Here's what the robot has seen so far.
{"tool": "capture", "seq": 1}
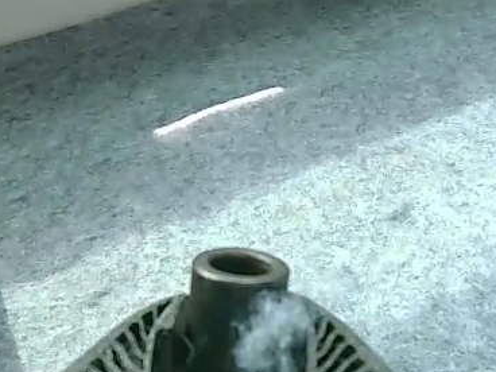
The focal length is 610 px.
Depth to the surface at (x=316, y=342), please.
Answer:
10.6 cm
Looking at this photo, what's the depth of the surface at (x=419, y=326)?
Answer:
24.1 cm
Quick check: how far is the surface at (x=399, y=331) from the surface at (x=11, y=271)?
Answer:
17.6 cm
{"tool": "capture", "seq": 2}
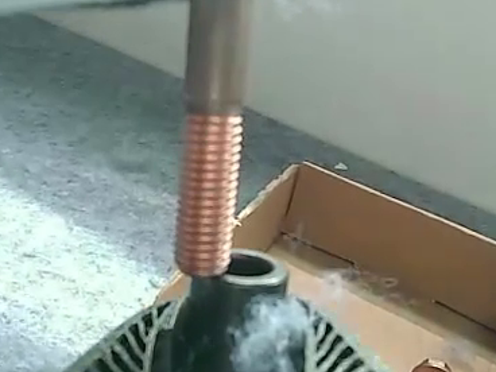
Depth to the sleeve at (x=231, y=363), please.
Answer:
10.7 cm
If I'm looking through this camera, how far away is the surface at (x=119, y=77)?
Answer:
53.9 cm
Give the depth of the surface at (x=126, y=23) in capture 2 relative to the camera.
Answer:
57.3 cm
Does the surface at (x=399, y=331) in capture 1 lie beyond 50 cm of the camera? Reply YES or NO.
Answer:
NO
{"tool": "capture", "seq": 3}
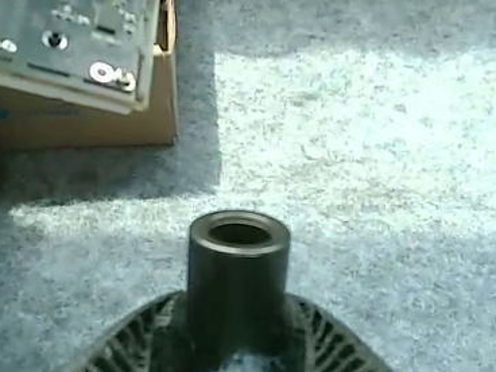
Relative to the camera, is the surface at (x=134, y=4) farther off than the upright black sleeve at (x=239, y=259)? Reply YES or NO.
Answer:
YES
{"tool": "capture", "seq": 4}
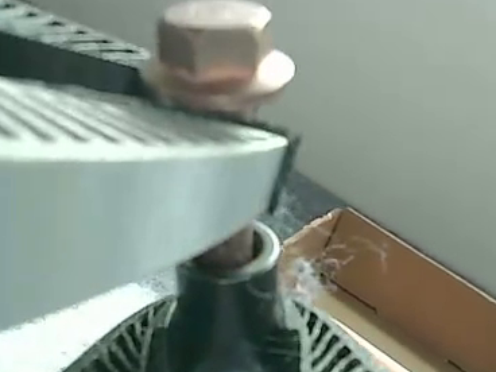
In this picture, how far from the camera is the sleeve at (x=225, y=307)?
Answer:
9.8 cm
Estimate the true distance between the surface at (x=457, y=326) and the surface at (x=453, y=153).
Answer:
14.7 cm
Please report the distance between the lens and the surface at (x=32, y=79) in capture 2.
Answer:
50.3 cm
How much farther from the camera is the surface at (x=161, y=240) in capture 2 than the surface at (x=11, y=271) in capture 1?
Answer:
7.0 cm
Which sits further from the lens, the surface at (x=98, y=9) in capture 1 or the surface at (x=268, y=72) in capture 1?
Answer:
the surface at (x=98, y=9) in capture 1
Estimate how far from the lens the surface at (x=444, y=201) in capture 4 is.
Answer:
46.5 cm
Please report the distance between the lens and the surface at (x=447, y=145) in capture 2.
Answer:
45.7 cm
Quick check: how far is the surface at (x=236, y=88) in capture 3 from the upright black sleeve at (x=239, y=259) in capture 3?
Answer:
15.9 cm
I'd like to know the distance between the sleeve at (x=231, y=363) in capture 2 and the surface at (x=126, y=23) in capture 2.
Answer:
51.3 cm
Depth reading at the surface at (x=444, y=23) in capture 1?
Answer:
40.4 cm
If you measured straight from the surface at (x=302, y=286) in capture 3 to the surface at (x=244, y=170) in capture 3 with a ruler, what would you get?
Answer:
5.2 cm
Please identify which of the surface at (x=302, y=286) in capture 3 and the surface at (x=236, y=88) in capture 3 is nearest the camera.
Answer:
the surface at (x=302, y=286) in capture 3
